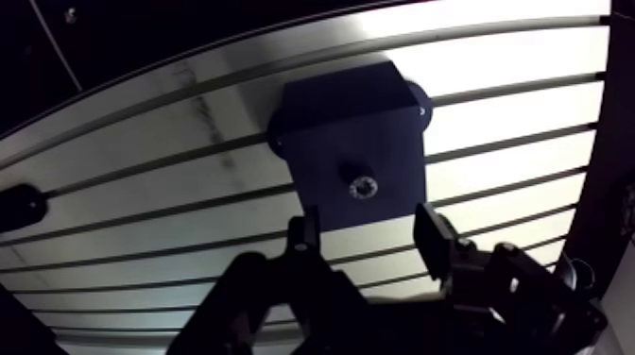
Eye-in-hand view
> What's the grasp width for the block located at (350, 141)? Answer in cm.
7.4 centimetres
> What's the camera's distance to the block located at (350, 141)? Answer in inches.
7.3 inches
